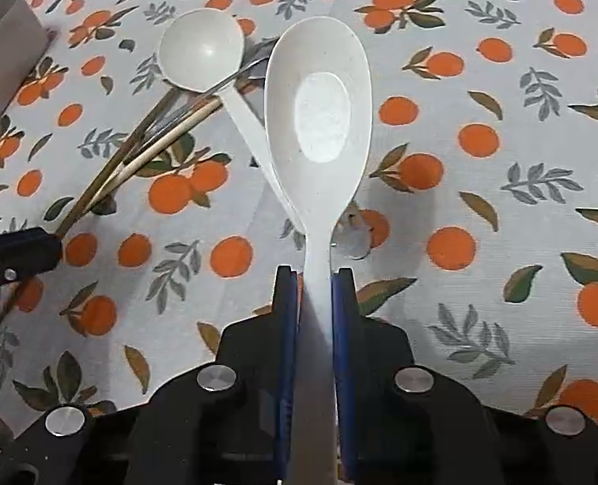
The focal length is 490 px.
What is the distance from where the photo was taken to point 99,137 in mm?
285

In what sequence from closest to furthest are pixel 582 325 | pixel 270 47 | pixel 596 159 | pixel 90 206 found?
pixel 582 325
pixel 596 159
pixel 90 206
pixel 270 47

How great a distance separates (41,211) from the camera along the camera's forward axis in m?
0.265

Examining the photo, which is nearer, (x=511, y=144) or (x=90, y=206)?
(x=511, y=144)

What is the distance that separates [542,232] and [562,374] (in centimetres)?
6.5

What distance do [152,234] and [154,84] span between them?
0.379 feet

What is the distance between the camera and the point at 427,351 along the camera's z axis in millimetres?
187

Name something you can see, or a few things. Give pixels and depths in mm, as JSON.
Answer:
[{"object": "white rice spoon", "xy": [316, 113], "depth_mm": 148}]

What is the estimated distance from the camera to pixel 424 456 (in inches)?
2.79

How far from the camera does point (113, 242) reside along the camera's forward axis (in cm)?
24.4

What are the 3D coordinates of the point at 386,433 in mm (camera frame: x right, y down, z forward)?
(14, 32, 76)

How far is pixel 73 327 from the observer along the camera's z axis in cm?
22.4

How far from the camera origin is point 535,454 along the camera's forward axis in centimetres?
6.7

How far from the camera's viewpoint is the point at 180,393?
0.080 meters

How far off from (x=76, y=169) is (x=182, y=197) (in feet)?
0.274

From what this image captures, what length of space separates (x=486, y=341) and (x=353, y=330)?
0.107 metres

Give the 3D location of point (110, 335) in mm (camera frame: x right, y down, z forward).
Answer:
(-89, 47, 219)

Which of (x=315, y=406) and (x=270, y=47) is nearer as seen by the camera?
(x=315, y=406)
